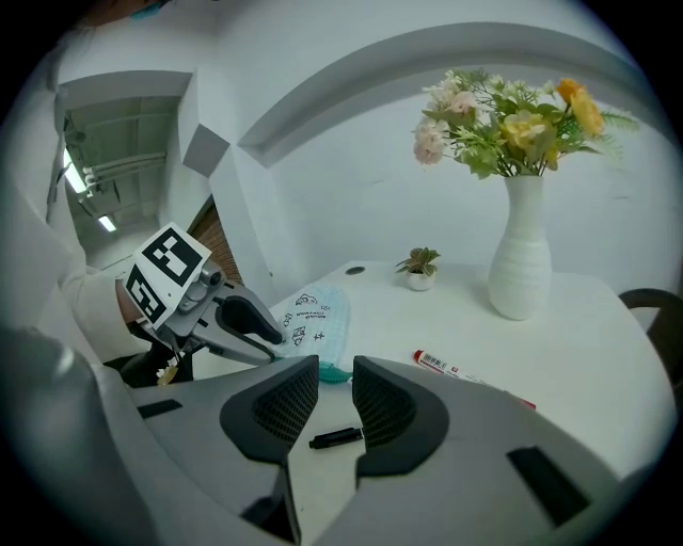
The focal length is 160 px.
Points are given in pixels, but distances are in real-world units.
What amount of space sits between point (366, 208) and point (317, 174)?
272mm

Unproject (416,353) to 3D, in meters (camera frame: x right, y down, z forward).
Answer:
(0.096, 0.093, 0.176)

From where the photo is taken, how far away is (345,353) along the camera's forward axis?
0.225 metres

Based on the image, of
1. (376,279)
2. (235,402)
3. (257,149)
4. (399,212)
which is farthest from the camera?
(257,149)

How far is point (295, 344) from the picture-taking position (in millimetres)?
220

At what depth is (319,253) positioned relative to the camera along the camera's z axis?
32.26 inches

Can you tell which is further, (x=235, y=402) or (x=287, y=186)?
(x=287, y=186)

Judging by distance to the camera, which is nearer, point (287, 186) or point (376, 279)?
point (376, 279)

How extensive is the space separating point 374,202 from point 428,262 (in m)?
0.388

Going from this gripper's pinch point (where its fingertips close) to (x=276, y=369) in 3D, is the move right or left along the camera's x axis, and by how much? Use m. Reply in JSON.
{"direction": "left", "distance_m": 0.028}

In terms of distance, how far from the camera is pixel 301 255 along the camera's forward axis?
88.8 centimetres

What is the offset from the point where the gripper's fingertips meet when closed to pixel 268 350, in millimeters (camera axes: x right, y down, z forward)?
(-80, 37, 74)

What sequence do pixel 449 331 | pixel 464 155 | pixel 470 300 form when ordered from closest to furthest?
pixel 464 155, pixel 449 331, pixel 470 300

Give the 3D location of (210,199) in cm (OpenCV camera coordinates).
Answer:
(-99.8, -61.0, 99.1)

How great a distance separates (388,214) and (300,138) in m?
0.531

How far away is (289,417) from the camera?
0.217 ft

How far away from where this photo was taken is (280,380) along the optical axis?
0.068 meters

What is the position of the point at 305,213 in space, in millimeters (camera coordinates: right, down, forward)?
(-162, -316, 753)

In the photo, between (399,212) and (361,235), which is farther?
(361,235)

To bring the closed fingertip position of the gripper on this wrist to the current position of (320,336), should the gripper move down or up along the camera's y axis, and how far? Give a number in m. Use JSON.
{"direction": "down", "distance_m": 0.032}

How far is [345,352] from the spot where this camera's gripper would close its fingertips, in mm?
134

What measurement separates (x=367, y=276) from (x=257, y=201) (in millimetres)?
667

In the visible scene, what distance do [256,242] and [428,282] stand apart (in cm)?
75.9

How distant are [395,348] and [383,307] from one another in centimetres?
10.6

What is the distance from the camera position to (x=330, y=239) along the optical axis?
751 millimetres

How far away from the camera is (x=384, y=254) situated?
2.140 feet

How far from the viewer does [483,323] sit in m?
0.190
